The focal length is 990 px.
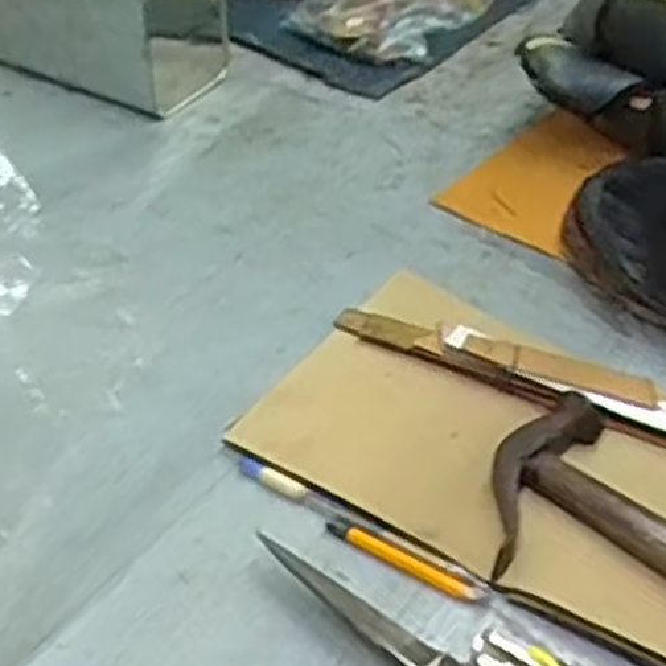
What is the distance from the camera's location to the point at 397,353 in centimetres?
60.9

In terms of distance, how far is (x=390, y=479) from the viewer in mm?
537

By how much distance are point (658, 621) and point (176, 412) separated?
0.917 feet

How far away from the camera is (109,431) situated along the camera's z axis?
0.540 meters

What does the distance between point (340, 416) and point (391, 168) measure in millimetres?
309

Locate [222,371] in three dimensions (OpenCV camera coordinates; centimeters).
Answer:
(-6.8, 2.4, 60.2)

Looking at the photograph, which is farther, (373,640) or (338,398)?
(338,398)

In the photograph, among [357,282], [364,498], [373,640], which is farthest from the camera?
[357,282]

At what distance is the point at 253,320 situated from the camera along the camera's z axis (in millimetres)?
648

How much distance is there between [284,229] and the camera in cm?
73.2

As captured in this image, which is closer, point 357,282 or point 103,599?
point 103,599

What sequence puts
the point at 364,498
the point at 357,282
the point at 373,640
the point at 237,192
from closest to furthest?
1. the point at 373,640
2. the point at 364,498
3. the point at 357,282
4. the point at 237,192

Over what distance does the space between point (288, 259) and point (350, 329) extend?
0.105 m

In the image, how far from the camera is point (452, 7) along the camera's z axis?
97.7 centimetres

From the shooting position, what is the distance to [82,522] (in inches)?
19.74

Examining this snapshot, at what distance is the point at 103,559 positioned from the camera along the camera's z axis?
0.492m

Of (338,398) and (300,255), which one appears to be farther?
(300,255)

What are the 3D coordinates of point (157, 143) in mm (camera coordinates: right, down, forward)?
(-147, -159, 823)

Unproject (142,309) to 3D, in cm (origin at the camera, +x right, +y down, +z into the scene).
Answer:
(-12.5, -1.5, 64.1)

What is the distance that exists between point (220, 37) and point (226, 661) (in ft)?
1.964

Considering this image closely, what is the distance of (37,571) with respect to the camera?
1.563 feet

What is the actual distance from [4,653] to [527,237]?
0.464 metres

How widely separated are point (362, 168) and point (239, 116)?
0.127 m
